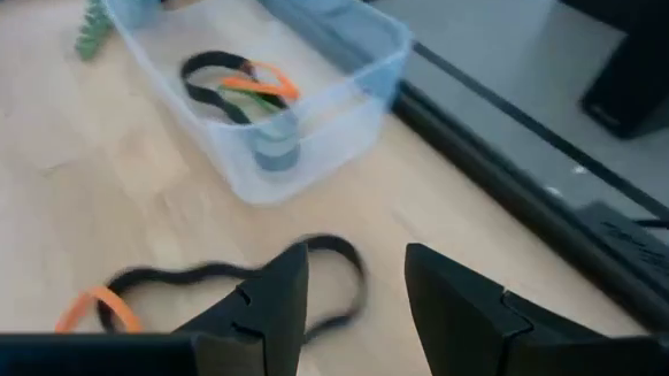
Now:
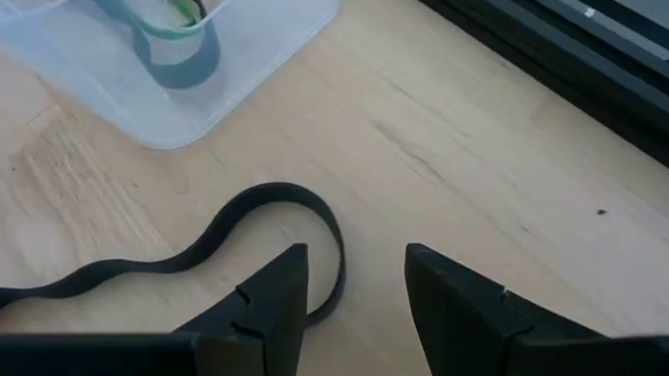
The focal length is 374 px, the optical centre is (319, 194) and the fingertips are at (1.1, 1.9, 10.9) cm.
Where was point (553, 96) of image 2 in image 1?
[498, 206]
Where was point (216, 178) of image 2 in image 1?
[286, 227]
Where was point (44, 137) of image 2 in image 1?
[177, 185]
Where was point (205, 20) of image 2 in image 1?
[297, 140]
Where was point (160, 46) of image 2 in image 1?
[263, 144]
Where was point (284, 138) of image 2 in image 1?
[333, 211]
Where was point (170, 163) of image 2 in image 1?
[257, 215]
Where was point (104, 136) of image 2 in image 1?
[216, 191]
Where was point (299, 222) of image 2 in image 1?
[336, 263]
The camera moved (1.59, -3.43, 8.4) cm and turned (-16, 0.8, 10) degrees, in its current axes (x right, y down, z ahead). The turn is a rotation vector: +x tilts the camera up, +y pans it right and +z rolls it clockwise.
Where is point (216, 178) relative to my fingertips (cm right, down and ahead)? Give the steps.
Same point in image 1: (286, 227)
Lens distortion: small
Without the rotation = (286, 227) rotated by (16, -0.8, -10) degrees = (277, 128)
Parallax in x = 277 - 216 = 61 px
Pixels from centre = 277 - 319 = -42 px
Depth = (focal length * move right - pixels from centre * move ahead) / parallax = (374 * 1.59 - (-42) * 8.4) / 61 = (594.66 - (-352.8)) / 61 = 947.46 / 61 = 15.5 cm
Right of the camera = (x - centre x) * depth / focal length = (216 - 319) * 15.5 / 374 = -4.3 cm
Down from the camera = (y - centre y) * depth / focal length = (178 - 194) * 15.5 / 374 = -0.7 cm
From the fingertips = (right, down, depth) - fingertips = (-4.3, -0.7, 15.5) - (1.1, 1.9, 10.9) = (-5.4, -2.6, 4.6) cm
Between the fingers? no
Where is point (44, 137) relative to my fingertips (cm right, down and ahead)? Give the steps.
Same point in image 1: (177, 185)
Lens distortion: small
Without the rotation = (177, 185) rotated by (16, -0.8, -10) degrees = (157, 104)
Parallax in x = 157 - 44 = 113 px
Pixels from centre = 157 - 319 = -162 px
Depth = (focal length * move right - pixels from centre * move ahead) / parallax = (374 * 1.59 - (-162) * 8.4) / 113 = (594.66 - (-1360.8)) / 113 = 1955.46 / 113 = 17.3 cm
Right of the camera ≈ -12.9 cm
Down from the camera ≈ -2.7 cm
From the fingertips = (right, down, depth) - fingertips = (-12.9, -2.7, 17.3) - (1.1, 1.9, 10.9) = (-14.0, -4.6, 6.4) cm
Between the fingers? no
